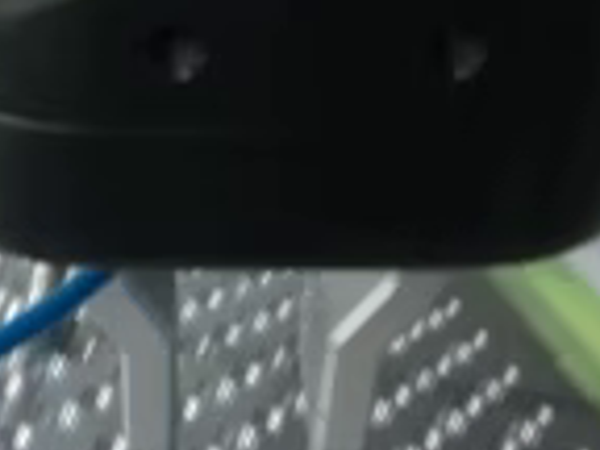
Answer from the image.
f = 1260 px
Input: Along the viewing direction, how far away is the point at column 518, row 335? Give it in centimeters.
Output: 37.6
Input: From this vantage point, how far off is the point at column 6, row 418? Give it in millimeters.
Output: 247
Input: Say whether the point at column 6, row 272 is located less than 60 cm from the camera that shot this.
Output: Yes.
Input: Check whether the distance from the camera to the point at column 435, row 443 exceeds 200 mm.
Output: Yes.
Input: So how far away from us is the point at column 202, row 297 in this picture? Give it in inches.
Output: 13.1
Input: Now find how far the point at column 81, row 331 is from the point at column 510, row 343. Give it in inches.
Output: 5.3
